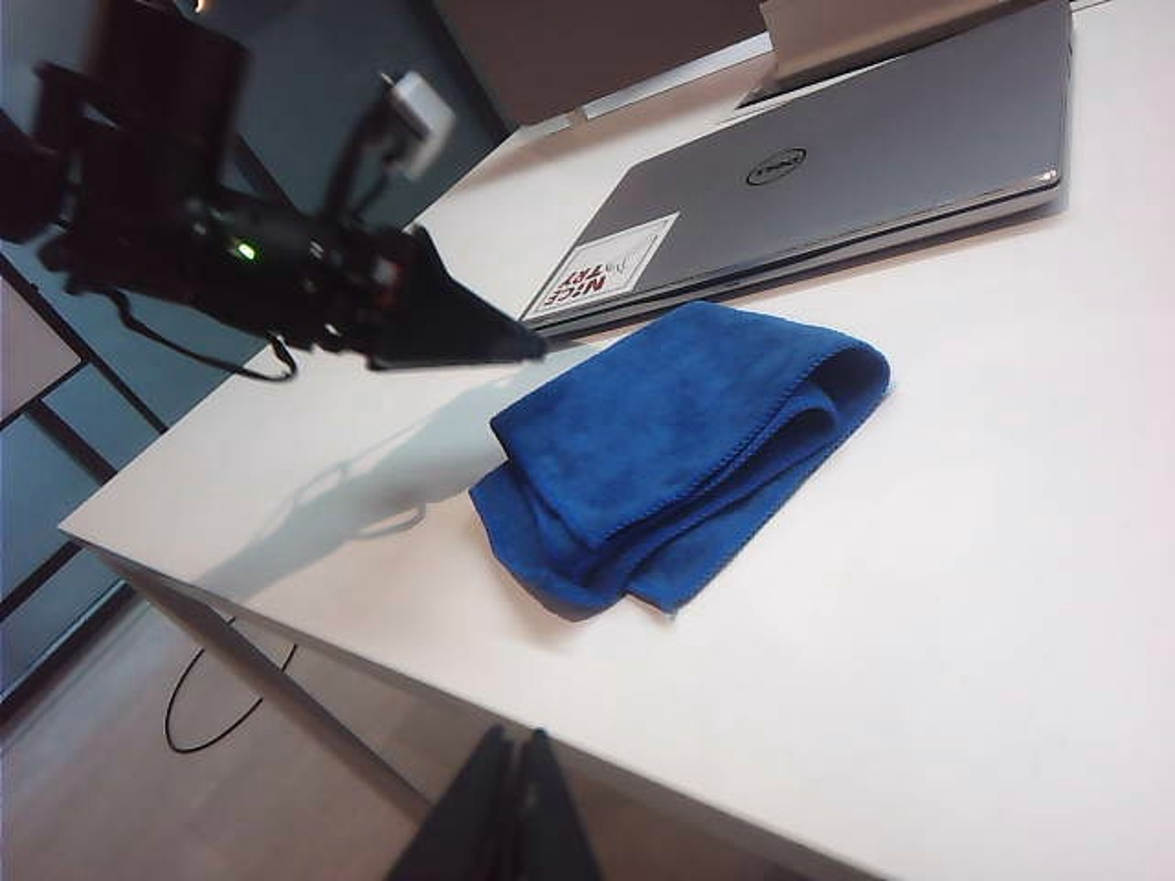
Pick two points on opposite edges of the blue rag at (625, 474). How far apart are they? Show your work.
Real size ≈ 16.2 cm
Opposite edges: (520, 580), (780, 319)
Size in the image = √((780 − 520)² + (580 − 319)²) = 368 px
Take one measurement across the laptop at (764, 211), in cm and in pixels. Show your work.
Real size ≈ 32.5 cm
Opposite edges: (531, 303), (1067, 92)
Size in the image = √((1067 − 531)² + (303 − 92)²) = 576 px
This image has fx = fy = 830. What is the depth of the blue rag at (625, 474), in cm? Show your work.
Depth = focal length × real size ÷ size in the image = 830 × 16.2 ÷ 368 = 36.5 cm
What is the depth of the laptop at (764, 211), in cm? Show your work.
Depth = focal length × real size ÷ size in the image = 830 × 32.5 ÷ 576 = 46.8 cm
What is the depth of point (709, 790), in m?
0.236
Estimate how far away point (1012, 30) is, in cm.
50.5
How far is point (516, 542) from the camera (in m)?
0.367
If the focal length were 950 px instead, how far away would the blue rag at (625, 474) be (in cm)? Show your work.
Depth = focal length × real size ÷ size in the image = 950 × 16.2 ÷ 368 = 41.8 cm
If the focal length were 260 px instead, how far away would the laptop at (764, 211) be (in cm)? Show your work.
Depth = focal length × real size ÷ size in the image = 260 × 32.5 ÷ 576 = 14.7 cm
